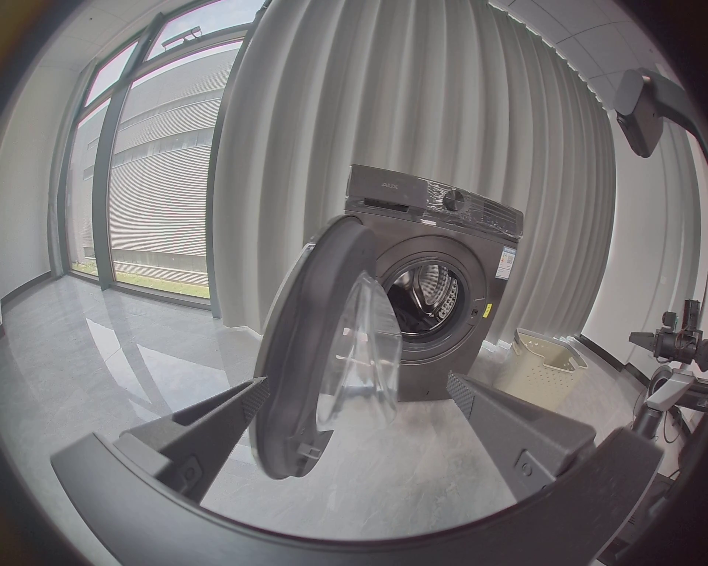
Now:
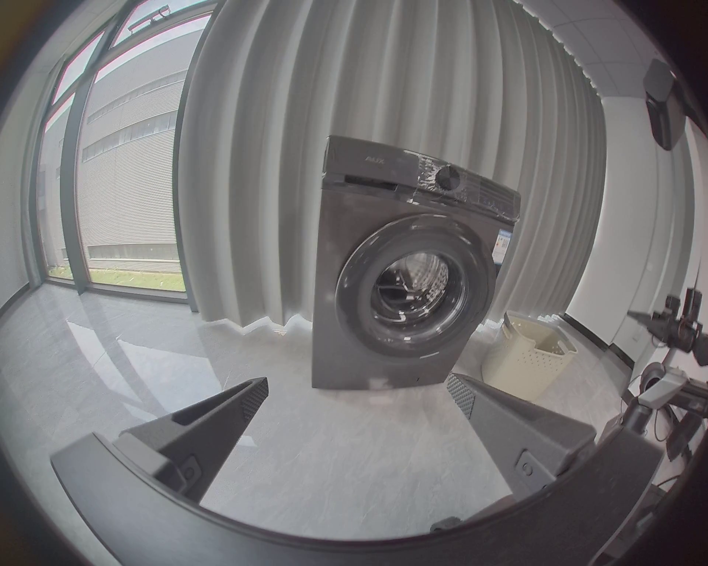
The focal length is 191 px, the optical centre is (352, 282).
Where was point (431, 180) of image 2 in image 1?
[439, 203]
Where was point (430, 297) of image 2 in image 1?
[442, 313]
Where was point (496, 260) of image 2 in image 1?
[501, 275]
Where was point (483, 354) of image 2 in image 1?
[495, 373]
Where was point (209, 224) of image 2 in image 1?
[238, 237]
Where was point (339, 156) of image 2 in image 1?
[359, 182]
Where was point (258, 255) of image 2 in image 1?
[281, 268]
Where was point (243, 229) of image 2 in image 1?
[269, 243]
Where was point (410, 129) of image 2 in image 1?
[423, 156]
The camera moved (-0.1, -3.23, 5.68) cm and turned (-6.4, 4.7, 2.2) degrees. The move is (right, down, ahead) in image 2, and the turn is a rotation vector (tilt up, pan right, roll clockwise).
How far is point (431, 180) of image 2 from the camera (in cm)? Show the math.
Same point in image 1: (439, 203)
Lens distortion: too large to triangulate
Depth by eye ≈ 39.9 cm
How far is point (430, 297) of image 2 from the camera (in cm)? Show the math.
Same point in image 1: (442, 313)
Lens distortion: small
Without the rotation = (442, 313) rotated by (6.4, -4.7, -2.2) degrees = (423, 288)
Shift in y = 288 - 297 = -9 px, too small to triangulate
Depth by eye ≈ 64.5 cm
